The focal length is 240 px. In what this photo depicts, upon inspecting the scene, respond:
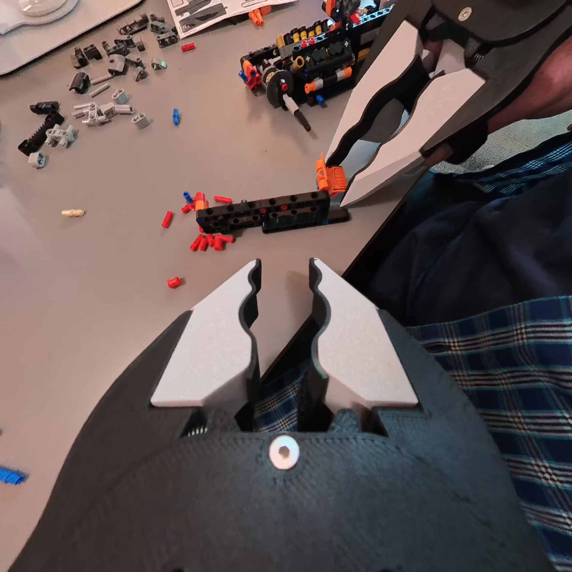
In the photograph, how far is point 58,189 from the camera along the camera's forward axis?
227 mm

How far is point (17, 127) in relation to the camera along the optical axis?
0.842 feet

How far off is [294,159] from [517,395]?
0.743ft

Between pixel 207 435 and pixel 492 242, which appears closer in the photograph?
pixel 207 435

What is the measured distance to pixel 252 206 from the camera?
18.5 centimetres

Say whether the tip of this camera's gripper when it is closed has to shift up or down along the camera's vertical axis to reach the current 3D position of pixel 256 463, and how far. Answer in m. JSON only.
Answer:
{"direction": "down", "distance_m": 0.051}

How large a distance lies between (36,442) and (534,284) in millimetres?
320

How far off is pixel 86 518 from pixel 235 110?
300mm

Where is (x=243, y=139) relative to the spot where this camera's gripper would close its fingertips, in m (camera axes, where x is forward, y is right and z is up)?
(0.081, -0.042, 0.126)

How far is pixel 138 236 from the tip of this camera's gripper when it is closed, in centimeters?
14.1

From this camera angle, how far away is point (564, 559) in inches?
4.06

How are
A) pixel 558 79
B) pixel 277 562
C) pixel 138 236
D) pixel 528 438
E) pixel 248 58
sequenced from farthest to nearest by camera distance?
1. pixel 248 58
2. pixel 138 236
3. pixel 558 79
4. pixel 528 438
5. pixel 277 562

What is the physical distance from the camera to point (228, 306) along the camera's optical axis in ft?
0.314

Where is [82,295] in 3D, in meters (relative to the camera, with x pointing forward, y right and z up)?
(0.193, -0.164, -0.008)

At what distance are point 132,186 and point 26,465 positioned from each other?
222 millimetres

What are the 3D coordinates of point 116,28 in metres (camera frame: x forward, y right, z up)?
(0.299, -0.211, 0.321)

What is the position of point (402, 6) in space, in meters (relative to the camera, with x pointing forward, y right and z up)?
(0.148, 0.072, 0.173)

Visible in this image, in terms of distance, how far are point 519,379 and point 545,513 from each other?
0.190ft

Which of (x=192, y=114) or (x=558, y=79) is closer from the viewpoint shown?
(x=558, y=79)

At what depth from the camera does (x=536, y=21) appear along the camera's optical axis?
0.366 feet

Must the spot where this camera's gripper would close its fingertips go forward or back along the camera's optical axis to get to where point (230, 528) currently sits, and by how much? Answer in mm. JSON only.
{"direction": "back", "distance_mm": 112}

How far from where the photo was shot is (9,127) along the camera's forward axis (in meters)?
0.257

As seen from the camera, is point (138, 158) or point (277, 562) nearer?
point (277, 562)

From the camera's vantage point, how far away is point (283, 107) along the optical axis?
236mm

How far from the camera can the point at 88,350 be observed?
0.588ft

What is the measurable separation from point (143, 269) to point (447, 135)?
231 millimetres

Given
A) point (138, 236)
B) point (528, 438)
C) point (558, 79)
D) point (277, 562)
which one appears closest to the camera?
point (277, 562)
